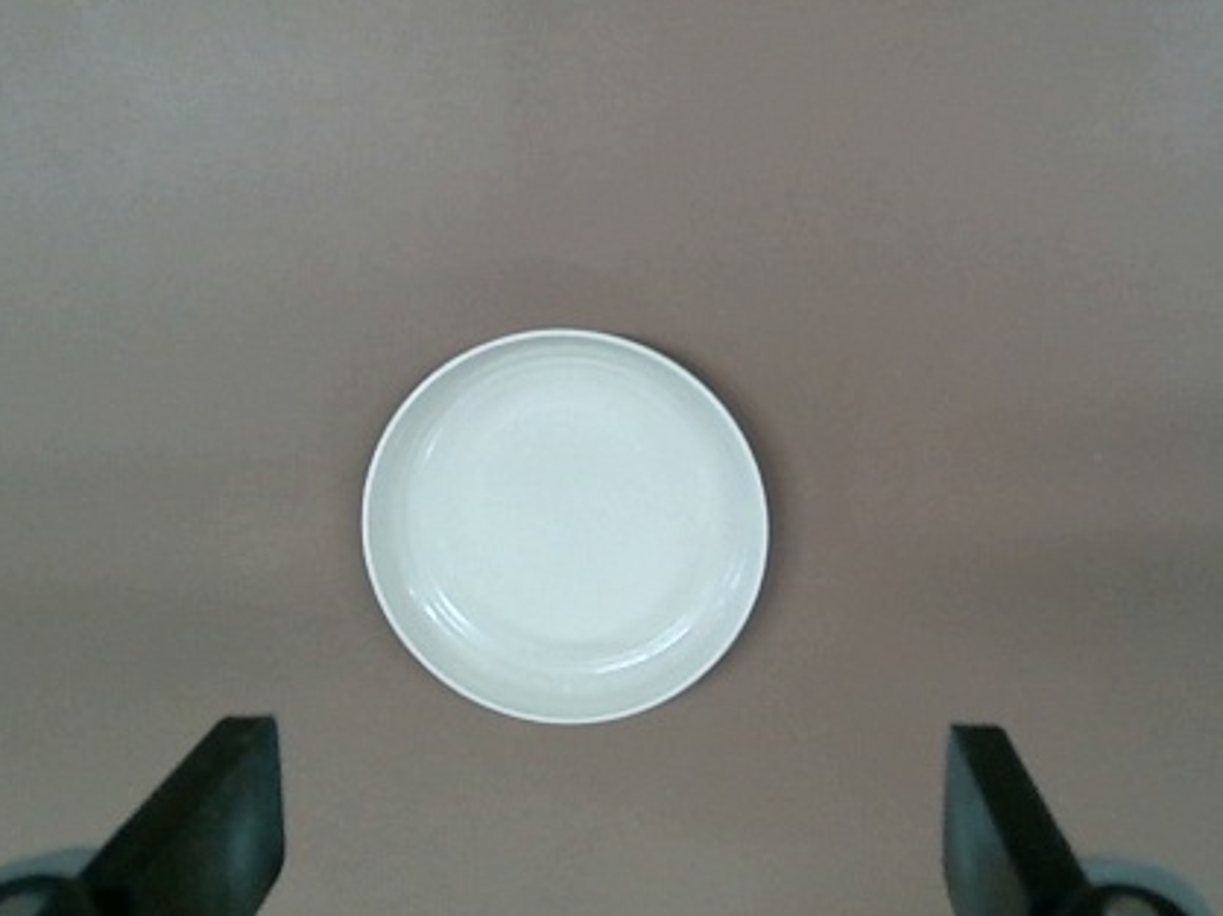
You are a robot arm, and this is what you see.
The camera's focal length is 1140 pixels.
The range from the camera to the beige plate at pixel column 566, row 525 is 571 mm.
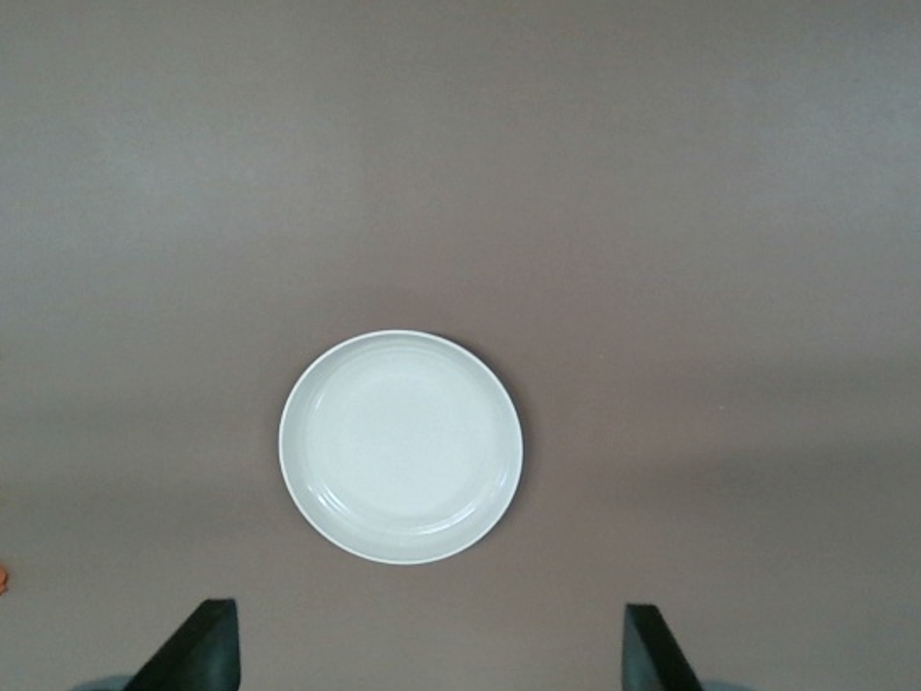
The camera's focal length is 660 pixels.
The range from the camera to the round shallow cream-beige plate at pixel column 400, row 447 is 551 mm.
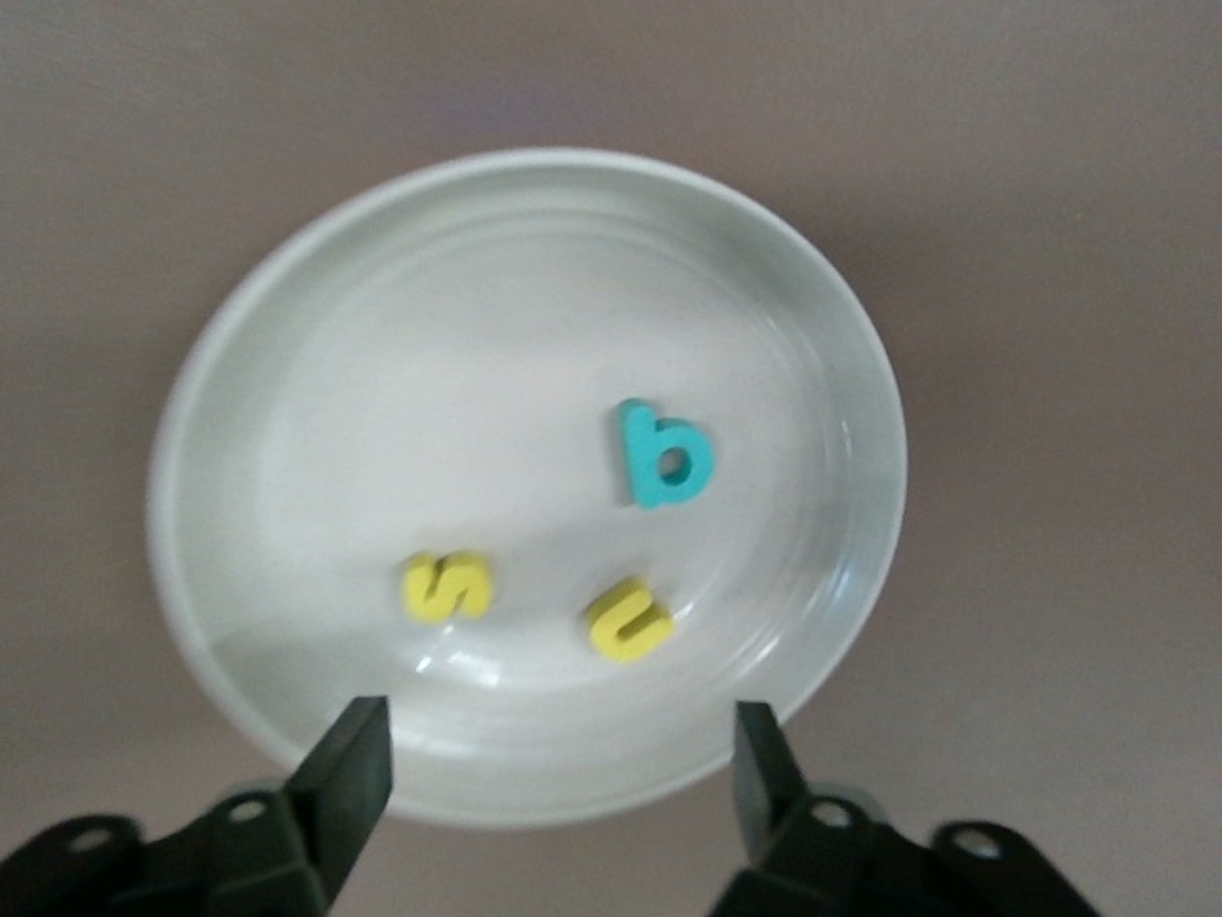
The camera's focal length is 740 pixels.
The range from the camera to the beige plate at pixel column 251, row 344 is 173 mm.
